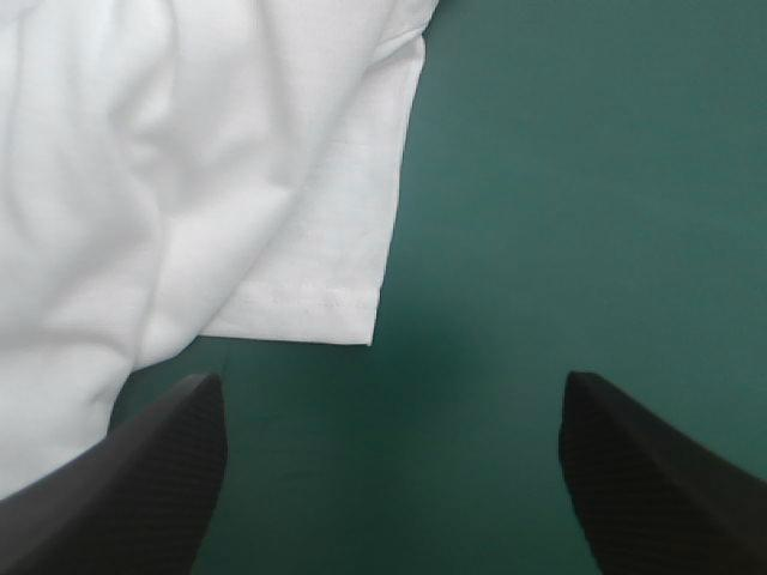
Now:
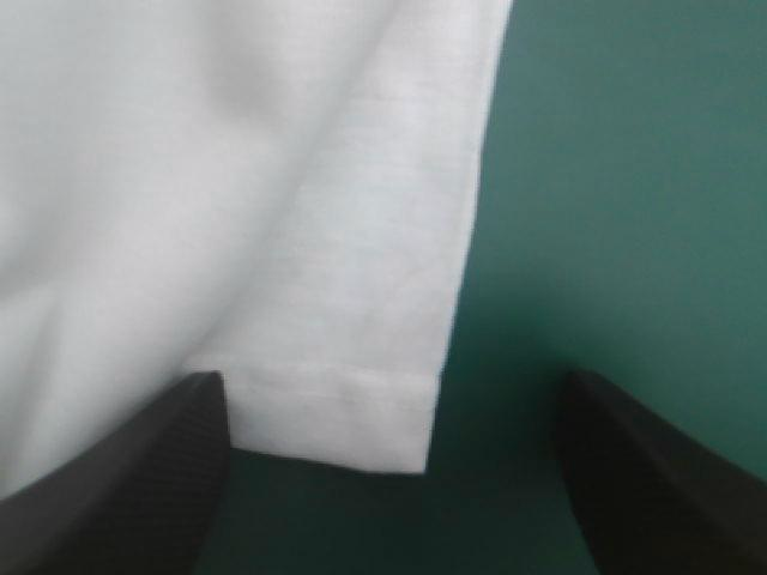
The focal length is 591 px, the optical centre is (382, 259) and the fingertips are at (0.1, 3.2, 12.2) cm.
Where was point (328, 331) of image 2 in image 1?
[318, 266]
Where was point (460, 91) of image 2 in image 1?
[388, 139]
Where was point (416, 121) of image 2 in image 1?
[365, 154]
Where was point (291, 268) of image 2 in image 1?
[300, 232]
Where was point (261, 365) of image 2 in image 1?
[281, 287]
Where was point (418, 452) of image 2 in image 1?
[368, 331]
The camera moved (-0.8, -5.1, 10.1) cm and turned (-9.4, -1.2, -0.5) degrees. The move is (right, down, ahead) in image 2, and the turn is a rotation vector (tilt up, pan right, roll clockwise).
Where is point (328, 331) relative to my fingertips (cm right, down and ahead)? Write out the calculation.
In image 1: (318, 266)
Lens distortion: small
With the camera's turn undone = (318, 266) rotated by (9.4, 1.2, 0.5) degrees = (330, 168)
Disparity in y = 168 - 331 = -163 px
Pixels from centre = 168 - 259 = -91 px
Depth = (focal length * move down - pixels from centre * move ahead) / disparity = (591 * (-5.1) - (-91) * 10.1) / (-163) = (-3014.1 - (-919.1)) / (-163) = -2095 / (-163) = 12.9 cm
Right of the camera = (x - centre x) * depth / focal length = (328 - 382) * 12.9 / 591 = -1.2 cm
Down from the camera = (y - centre y) * depth / focal length = (331 - 259) * 12.9 / 591 = 1.6 cm
Offset = (right, down, depth) - fingertips = (-1.2, 1.6, 12.9) - (0.1, 3.2, 12.2) = (-1.3, -1.6, 0.7) cm
Would closing now pinch that exact spot? maybe
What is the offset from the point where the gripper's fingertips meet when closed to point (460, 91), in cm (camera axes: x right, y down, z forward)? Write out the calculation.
In image 1: (388, 139)
Lens distortion: small
With the camera's turn undone = (388, 139) rotated by (9.4, 1.2, 0.5) degrees = (403, 34)
Disparity in x = 403 - 460 = -57 px
Pixels from centre = 403 - 382 = 21 px
Depth = (focal length * move right - pixels from centre * move ahead) / disparity = (591 * (-0.8) - 21 * 10.1) / (-57) = (-472.8 - 212.1) / (-57) = -684.9 / (-57) = 12.0 cm
Right of the camera = (x - centre x) * depth / focal length = (460 - 382) * 12.0 / 591 = 1.6 cm
Down from the camera = (y - centre y) * depth / focal length = (91 - 259) * 12.0 / 591 = -3.4 cm
Offset = (right, down, depth) - fingertips = (1.6, -3.4, 12.0) - (0.1, 3.2, 12.2) = (1.5, -6.6, -0.2) cm
Would closing now pinch that exact spot? no
